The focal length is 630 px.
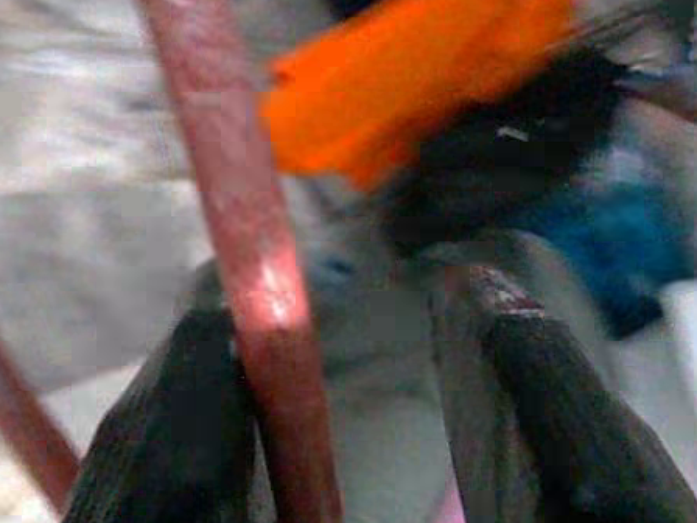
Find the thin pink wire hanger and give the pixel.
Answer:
[249, 284]

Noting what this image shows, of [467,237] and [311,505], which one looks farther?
[467,237]

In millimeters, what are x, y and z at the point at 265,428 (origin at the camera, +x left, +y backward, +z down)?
(10, -72, 19)

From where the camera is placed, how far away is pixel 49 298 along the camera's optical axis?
2.851 ft

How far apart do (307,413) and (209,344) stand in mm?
14

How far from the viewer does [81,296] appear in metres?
0.914

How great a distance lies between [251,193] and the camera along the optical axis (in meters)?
0.066

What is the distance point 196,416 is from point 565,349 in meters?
0.041

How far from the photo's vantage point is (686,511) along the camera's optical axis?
62 mm

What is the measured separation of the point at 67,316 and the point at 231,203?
91.2cm

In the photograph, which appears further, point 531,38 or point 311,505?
point 531,38

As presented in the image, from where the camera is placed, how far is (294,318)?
7.0 centimetres

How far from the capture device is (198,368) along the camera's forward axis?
6.8cm

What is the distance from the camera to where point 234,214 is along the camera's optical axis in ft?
0.215

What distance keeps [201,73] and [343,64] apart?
0.807 metres

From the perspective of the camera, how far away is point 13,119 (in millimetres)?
921

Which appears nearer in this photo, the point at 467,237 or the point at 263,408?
the point at 263,408

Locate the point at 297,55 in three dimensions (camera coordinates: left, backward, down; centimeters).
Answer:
(6.9, -84.5, -27.6)
